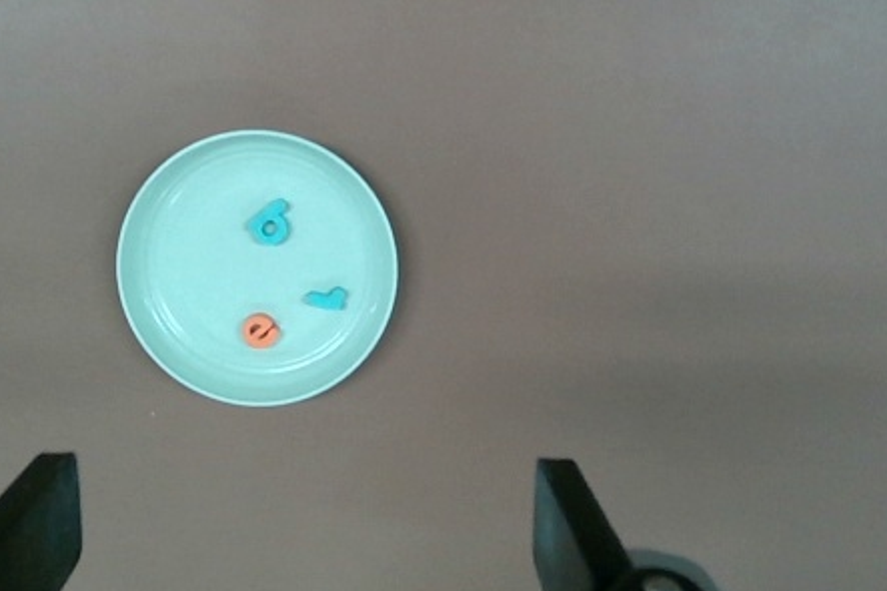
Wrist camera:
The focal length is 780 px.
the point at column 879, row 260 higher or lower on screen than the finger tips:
Higher
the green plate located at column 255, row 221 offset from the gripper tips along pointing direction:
15.7 in
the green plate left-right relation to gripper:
Left
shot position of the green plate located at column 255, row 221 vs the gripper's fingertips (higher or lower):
Higher
